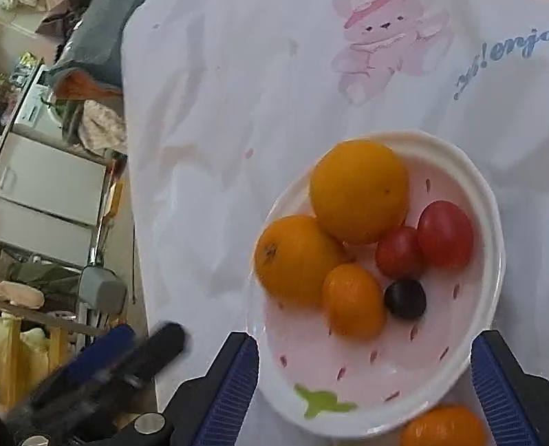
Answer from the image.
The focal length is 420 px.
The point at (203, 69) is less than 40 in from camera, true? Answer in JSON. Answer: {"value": true}
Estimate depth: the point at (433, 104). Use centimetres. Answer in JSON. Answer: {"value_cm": 26.3}
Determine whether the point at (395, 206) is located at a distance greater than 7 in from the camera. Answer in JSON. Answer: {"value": true}
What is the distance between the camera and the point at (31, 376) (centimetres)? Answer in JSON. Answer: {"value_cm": 154.8}
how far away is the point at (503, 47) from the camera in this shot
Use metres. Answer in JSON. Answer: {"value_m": 0.212}
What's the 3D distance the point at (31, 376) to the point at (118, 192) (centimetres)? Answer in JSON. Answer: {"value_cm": 127.6}
